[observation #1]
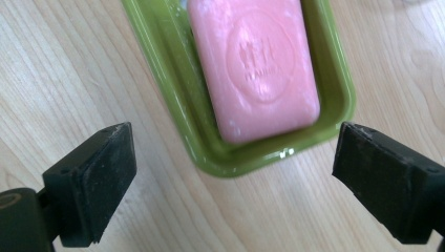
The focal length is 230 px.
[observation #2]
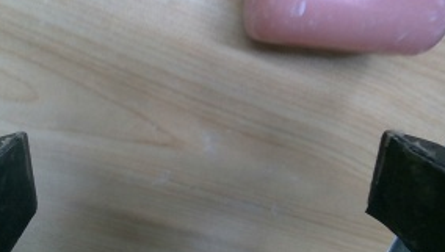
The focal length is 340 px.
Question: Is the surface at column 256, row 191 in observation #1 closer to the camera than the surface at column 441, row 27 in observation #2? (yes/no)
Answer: no

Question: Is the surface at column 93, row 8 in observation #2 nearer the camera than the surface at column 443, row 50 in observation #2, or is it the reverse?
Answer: the surface at column 93, row 8 in observation #2

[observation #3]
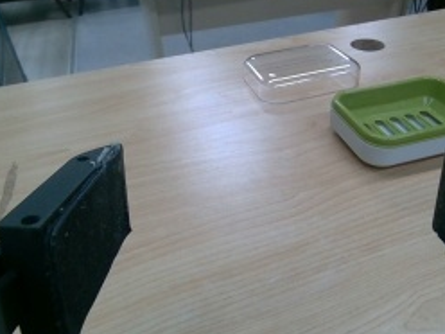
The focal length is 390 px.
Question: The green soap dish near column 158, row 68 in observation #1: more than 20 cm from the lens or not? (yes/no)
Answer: no

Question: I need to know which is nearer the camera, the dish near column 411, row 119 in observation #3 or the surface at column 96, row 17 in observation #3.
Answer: the dish near column 411, row 119 in observation #3

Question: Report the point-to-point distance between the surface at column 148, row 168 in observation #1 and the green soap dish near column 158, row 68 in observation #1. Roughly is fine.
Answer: 7 cm

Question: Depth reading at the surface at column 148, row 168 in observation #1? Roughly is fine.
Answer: 15 cm

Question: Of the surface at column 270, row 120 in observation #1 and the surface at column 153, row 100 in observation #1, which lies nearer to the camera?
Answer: the surface at column 270, row 120 in observation #1

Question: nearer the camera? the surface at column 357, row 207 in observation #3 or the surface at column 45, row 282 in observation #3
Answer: the surface at column 45, row 282 in observation #3

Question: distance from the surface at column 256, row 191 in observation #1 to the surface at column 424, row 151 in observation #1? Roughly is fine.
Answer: 12 cm

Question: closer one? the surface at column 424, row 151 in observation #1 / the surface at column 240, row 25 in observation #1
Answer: the surface at column 240, row 25 in observation #1

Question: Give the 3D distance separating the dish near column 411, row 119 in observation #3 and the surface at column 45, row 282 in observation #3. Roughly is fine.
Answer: 39 cm

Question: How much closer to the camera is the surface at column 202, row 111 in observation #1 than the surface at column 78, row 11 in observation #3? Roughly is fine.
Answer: 310 cm

